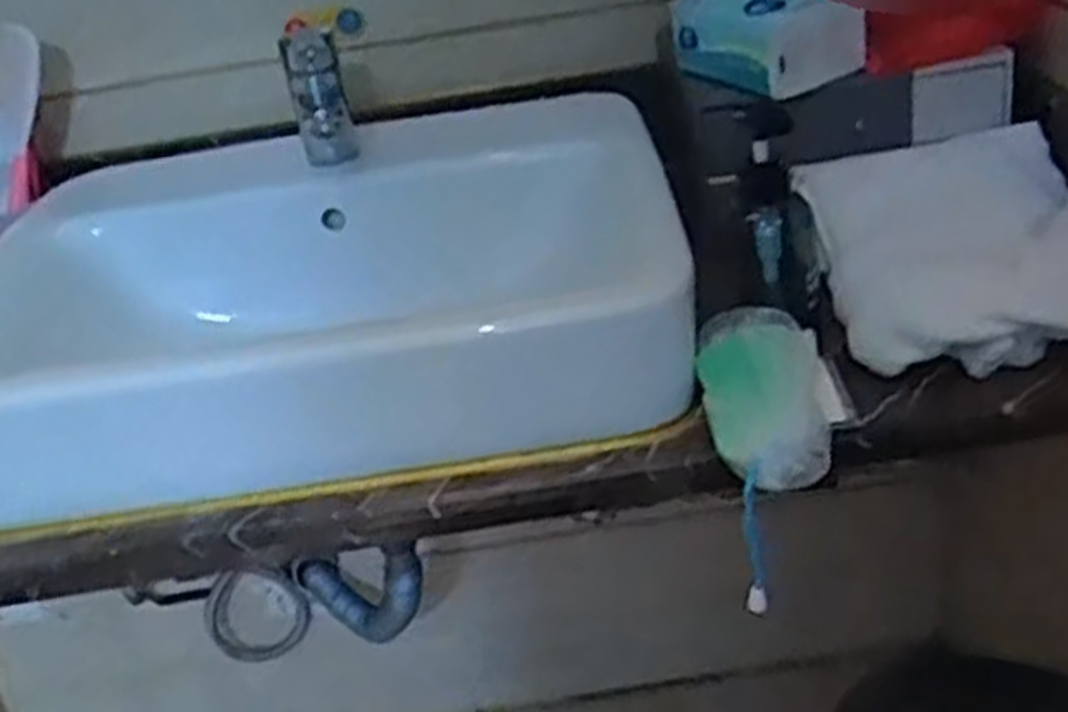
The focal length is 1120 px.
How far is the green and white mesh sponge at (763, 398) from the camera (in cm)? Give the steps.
Endpoints: (746, 306), (781, 492)
True size ≈ 11.4 cm
Size in the image = √((781 − 746)² + (492 − 306)²) = 189 px
Depth = focal length × true size / size in the image = 1120 × 11.4 / 189 = 67.6 cm
